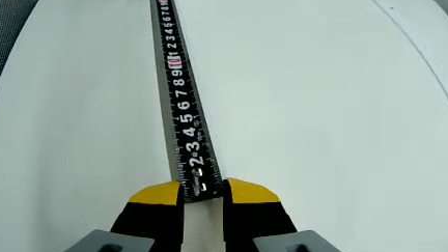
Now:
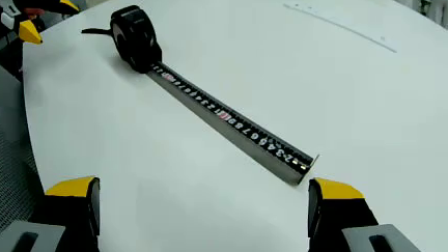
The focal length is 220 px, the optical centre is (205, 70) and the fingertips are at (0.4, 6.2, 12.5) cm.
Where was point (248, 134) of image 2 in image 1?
[178, 98]
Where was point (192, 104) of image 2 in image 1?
[160, 35]
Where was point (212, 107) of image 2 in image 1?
[171, 46]
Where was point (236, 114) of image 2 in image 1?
[188, 68]
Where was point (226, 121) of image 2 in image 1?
[170, 70]
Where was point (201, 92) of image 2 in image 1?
[177, 27]
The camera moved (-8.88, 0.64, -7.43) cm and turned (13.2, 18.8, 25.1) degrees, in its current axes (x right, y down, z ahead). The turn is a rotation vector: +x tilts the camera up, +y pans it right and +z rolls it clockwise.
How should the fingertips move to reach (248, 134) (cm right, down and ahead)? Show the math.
Same point in image 1: (178, 98)
Lens distortion: small
Corrected for the turn = (178, 98) rotated by (-13.2, -18.8, -25.1) degrees = (126, 184)
Parallax in x = 126 - 248 = -122 px
Pixels from centre = 126 - 205 = -79 px
Depth = (focal length * move right - pixels from centre * move ahead) / parallax = (220 * (-8.88) - (-79) * (-7.43)) / (-122) = (-1953.6 - 586.97) / (-122) = -2540.57 / (-122) = 20.8 cm
Right of the camera ≈ 4.3 cm
Down from the camera ≈ 6.2 cm
Offset = (right, down, depth) - fingertips = (4.3, 6.2, 20.8) - (0.4, 6.2, 12.5) = (3.9, 0.0, 8.3) cm
Between the fingers? no
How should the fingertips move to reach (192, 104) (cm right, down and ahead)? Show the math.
Same point in image 1: (160, 35)
Lens distortion: small
Corrected for the turn = (160, 35) rotated by (-13.2, -18.8, -25.1) degrees = (77, 126)
Parallax in x = 77 - 192 = -115 px
Pixels from centre = 77 - 205 = -128 px
Depth = (focal length * move right - pixels from centre * move ahead) / parallax = (220 * (-8.88) - (-128) * (-7.43)) / (-115) = (-1953.6 - 951.04) / (-115) = -2904.64 / (-115) = 25.3 cm
Right of the camera = (x - centre x) * depth / focal length = (192 - 205) * 25.3 / 220 = -1.5 cm
Down from the camera = (y - centre y) * depth / focal length = (104 - 70) * 25.3 / 220 = 3.9 cm
Offset = (right, down, depth) - fingertips = (-1.5, 3.9, 25.3) - (0.4, 6.2, 12.5) = (-1.9, -2.3, 12.8) cm
Between the fingers? no
